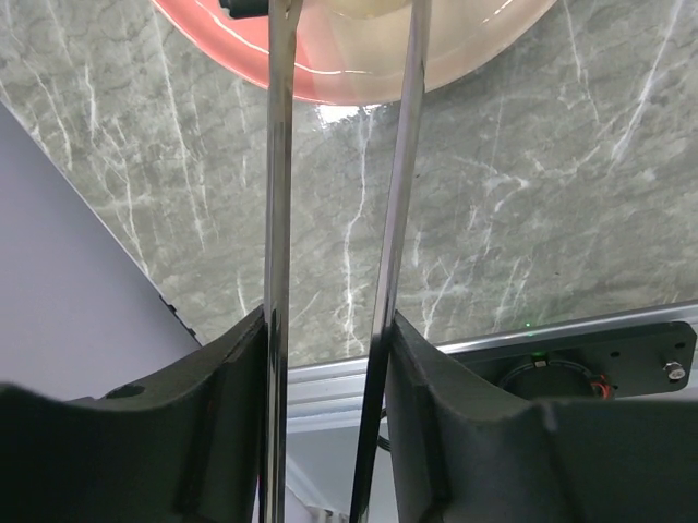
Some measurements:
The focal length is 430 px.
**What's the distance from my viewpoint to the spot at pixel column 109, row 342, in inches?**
About 12.1 in.

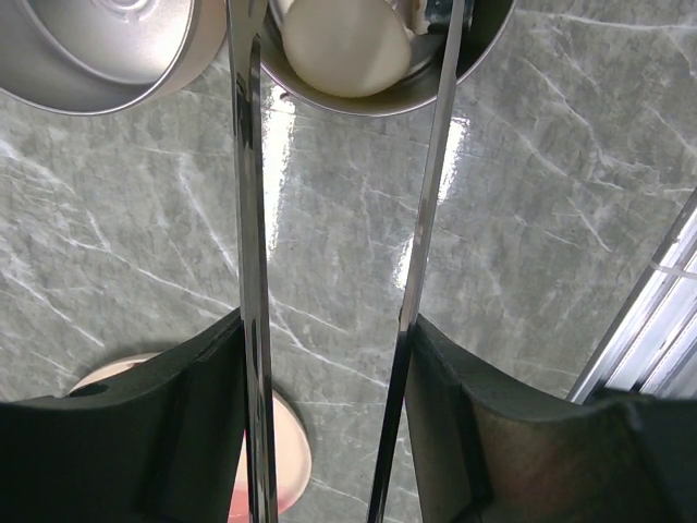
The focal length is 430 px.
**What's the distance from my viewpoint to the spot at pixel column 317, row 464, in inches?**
About 15.0 in.

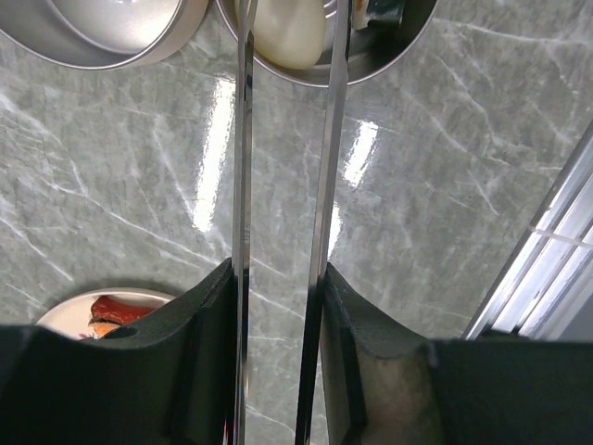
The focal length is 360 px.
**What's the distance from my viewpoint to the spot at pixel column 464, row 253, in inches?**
About 12.4 in.

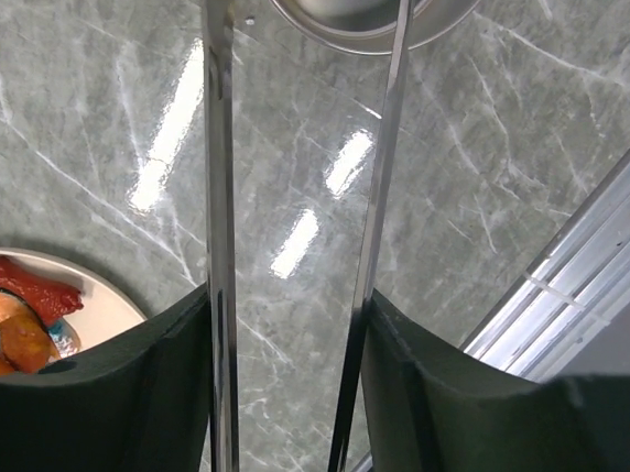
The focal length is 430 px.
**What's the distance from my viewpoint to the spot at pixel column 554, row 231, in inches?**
About 12.4 in.

